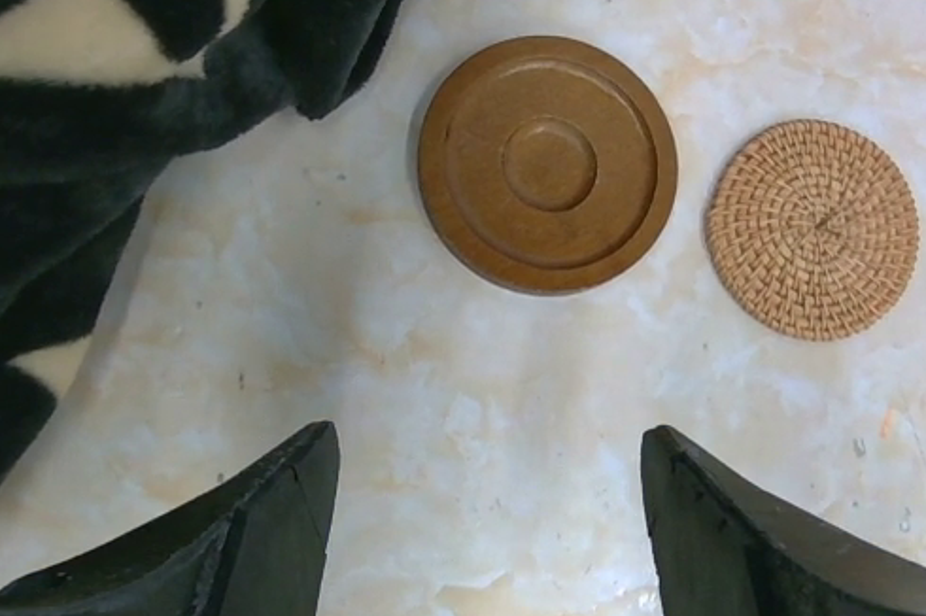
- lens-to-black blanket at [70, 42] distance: 15.1cm
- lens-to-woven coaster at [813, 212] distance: 32.5cm
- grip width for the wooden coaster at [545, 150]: 10.8cm
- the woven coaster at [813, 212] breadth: 9.7cm
